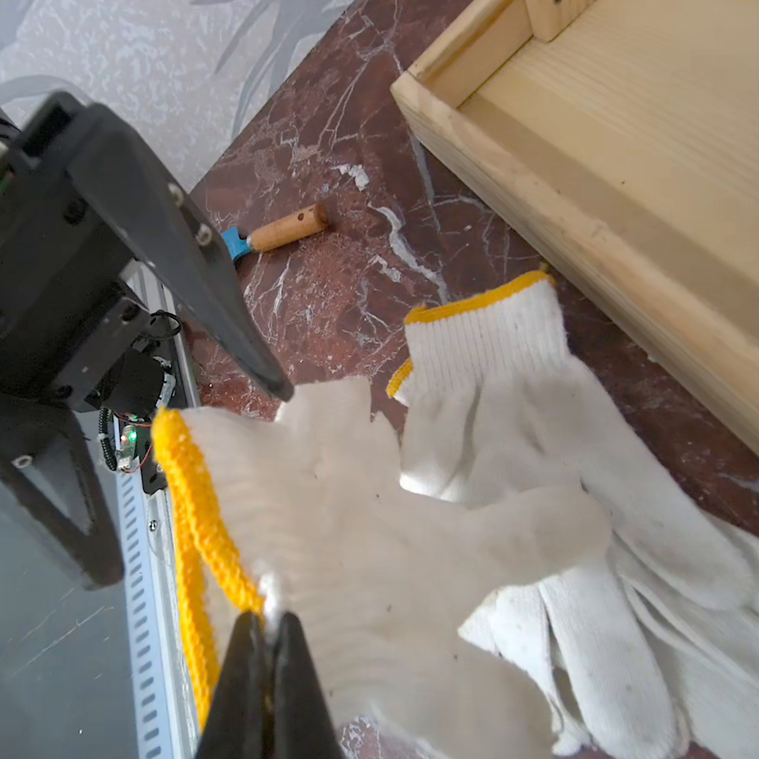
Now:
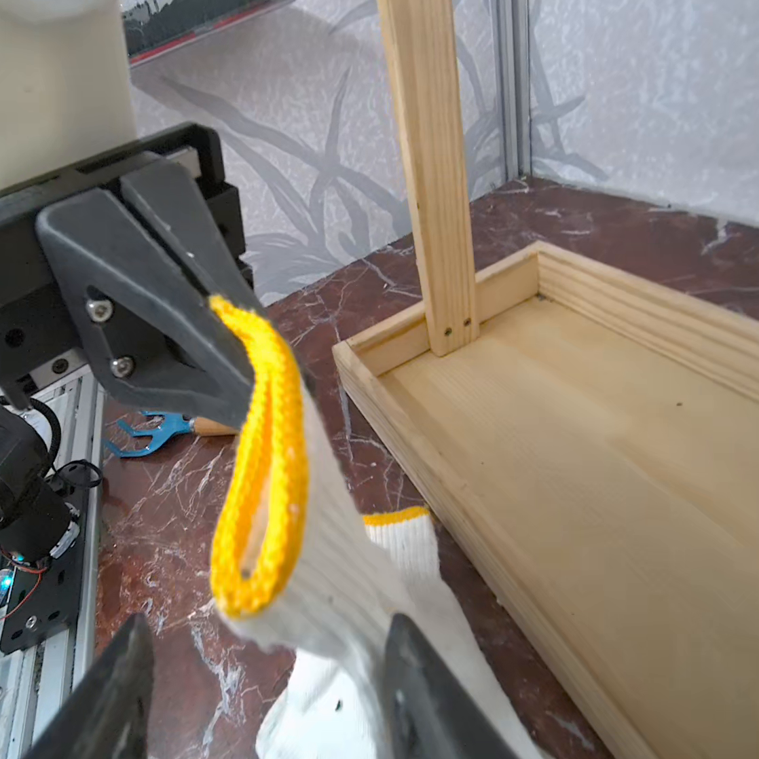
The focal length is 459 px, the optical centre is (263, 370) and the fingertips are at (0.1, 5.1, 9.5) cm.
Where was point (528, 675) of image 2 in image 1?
[694, 436]
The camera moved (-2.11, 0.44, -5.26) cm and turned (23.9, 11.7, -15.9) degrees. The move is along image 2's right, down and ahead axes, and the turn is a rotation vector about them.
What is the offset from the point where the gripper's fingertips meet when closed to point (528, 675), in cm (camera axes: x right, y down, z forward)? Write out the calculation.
Match in image 1: (694, 436)
Lens distortion: small, but non-square pixels can throw off triangulation
Depth by eye: about 25.6 cm
Right of the camera: about 14.8 cm
Down from the camera: about 15.9 cm
From the fingertips = (right, down, depth) - fingertips = (14.8, 15.9, 25.6) - (0.1, 5.1, 9.5) = (14.7, 10.8, 16.1) cm
Between the fingers? no
